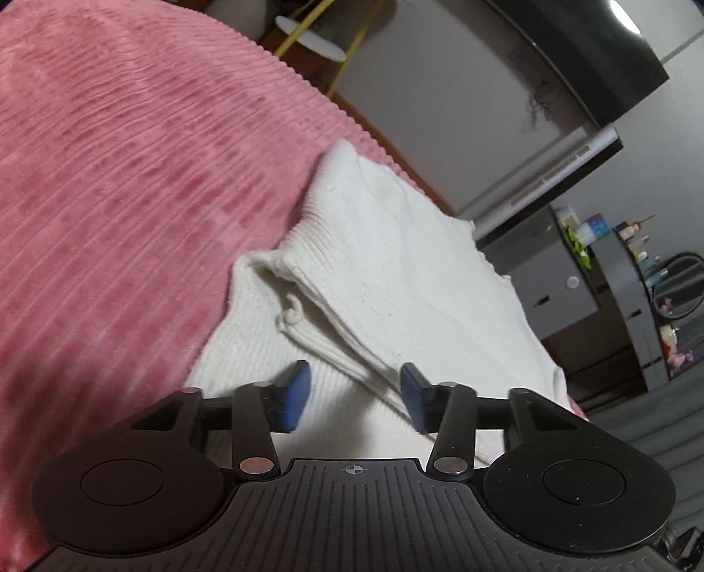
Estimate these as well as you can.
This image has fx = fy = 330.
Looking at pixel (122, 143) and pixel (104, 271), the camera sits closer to pixel (104, 271).
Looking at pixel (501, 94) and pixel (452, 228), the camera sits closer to pixel (452, 228).
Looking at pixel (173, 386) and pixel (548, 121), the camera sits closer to pixel (173, 386).
